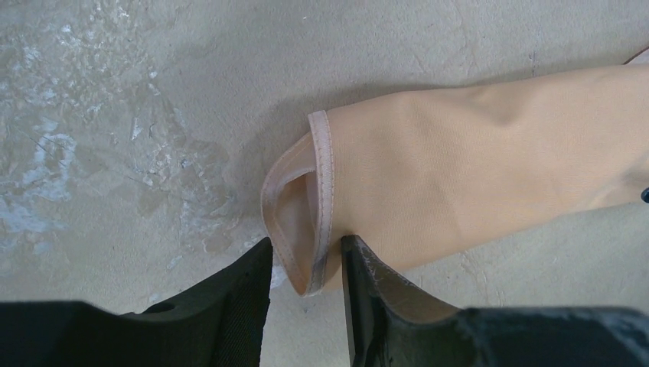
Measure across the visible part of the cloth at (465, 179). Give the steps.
Actual size ≈ 7.9 cm
Opposite edges: (441, 89), (483, 242)
Apparent size = √((483 - 441)² + (242 - 89)²) = 159 px
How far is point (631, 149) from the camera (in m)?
0.159
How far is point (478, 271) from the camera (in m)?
0.214
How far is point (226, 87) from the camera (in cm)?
14.2
